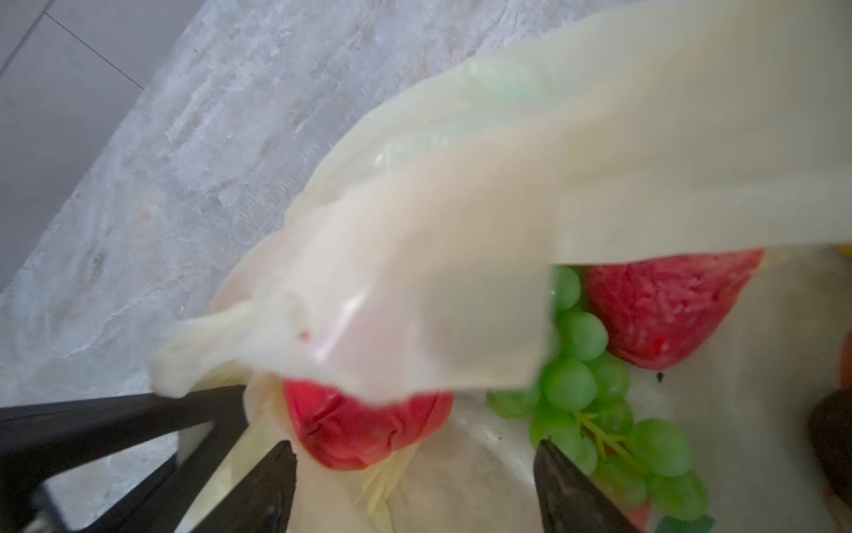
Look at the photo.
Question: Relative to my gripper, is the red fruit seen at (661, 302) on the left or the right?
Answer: Right

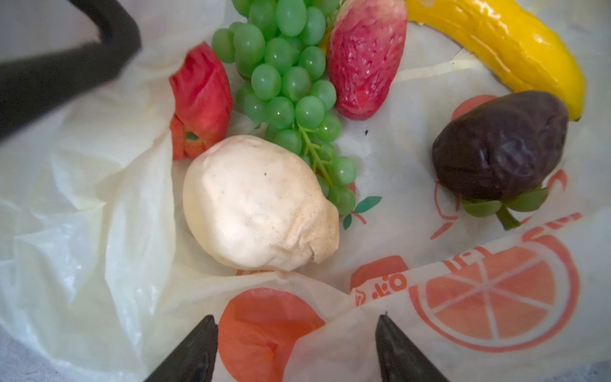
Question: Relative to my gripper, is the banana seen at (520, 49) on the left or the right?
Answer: Right

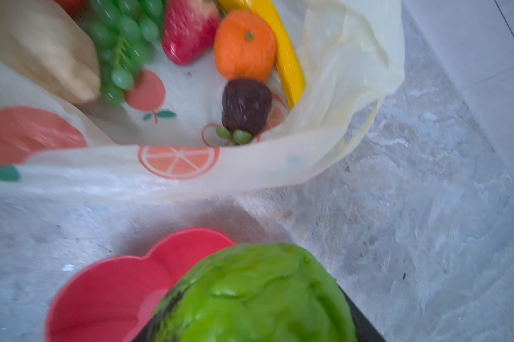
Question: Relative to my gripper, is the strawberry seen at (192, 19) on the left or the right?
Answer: Left

